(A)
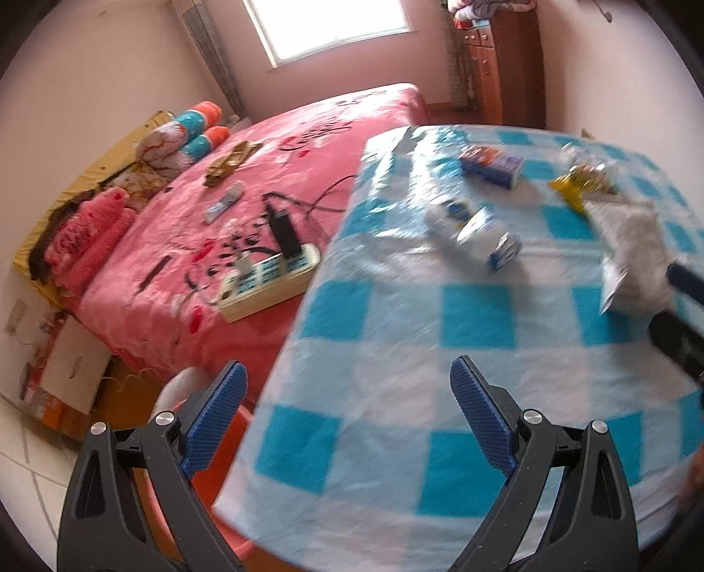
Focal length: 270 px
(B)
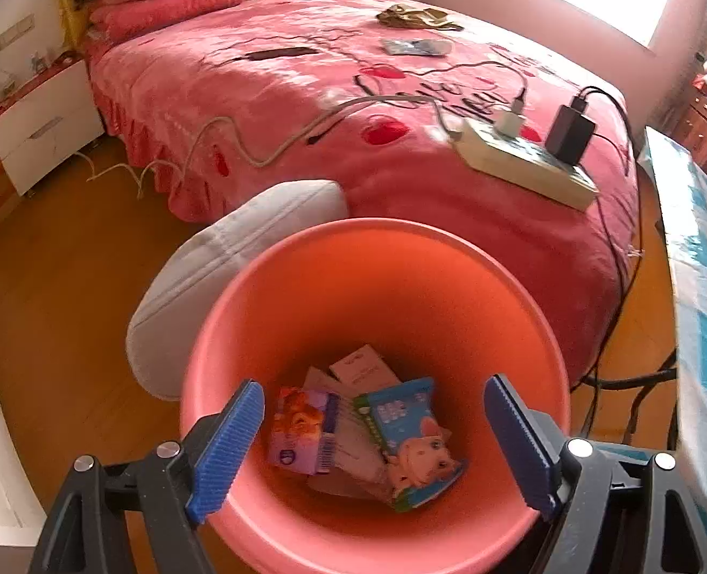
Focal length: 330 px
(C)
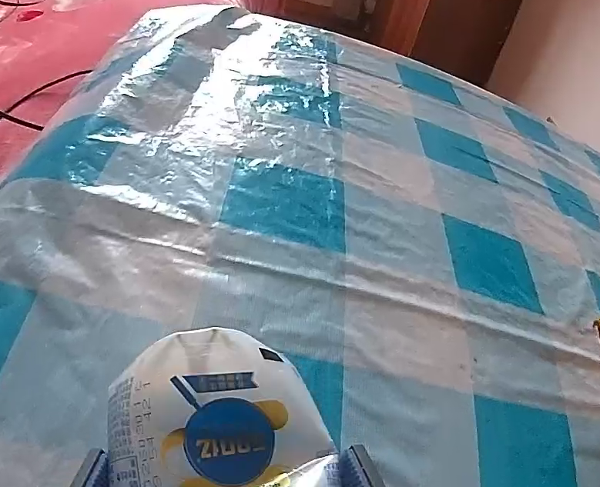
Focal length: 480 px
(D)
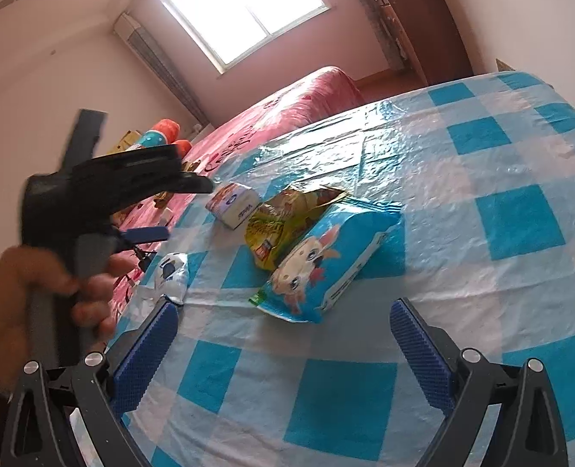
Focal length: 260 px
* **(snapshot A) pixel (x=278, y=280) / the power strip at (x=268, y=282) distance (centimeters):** 1.6
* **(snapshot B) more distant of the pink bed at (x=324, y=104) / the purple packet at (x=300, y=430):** pink bed
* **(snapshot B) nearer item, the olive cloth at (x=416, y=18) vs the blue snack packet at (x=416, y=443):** blue snack packet
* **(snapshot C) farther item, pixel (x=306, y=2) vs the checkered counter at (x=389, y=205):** pixel (x=306, y=2)
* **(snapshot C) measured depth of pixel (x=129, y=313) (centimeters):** 15.4
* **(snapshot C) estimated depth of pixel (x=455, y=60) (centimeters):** 154.1
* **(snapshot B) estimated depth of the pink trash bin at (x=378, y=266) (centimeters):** 23.1
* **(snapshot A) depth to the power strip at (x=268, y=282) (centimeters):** 37.5
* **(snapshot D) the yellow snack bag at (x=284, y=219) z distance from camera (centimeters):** 21.7
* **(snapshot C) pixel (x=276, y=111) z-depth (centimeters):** 28.2
